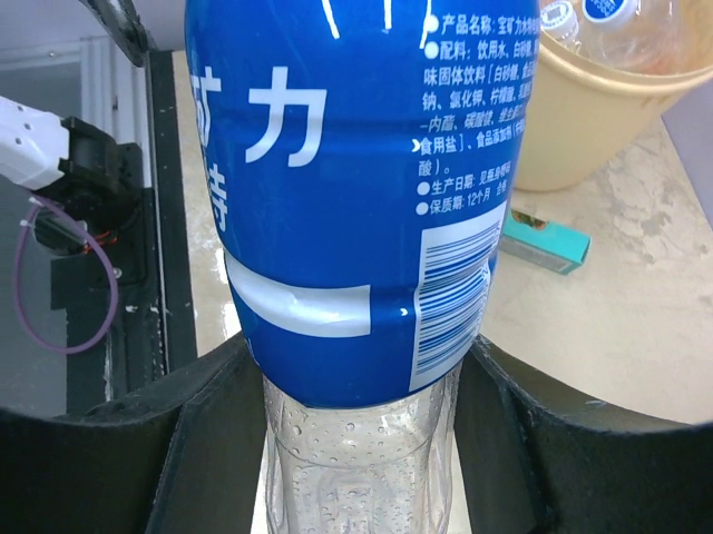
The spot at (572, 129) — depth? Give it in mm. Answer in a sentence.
The spot at (572, 129) is at a depth of 447 millimetres.
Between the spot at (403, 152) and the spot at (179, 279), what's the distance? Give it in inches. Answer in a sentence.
The real-world distance between the spot at (403, 152) and the spot at (179, 279) is approximately 21.7 inches.
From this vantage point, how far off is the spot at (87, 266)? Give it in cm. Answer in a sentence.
In this image, the depth of the spot at (87, 266) is roughly 54.1 centimetres.
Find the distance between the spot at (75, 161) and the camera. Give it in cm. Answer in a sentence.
In this image, the depth of the spot at (75, 161) is roughly 43.3 centimetres.
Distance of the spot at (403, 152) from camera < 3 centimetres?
Nope.
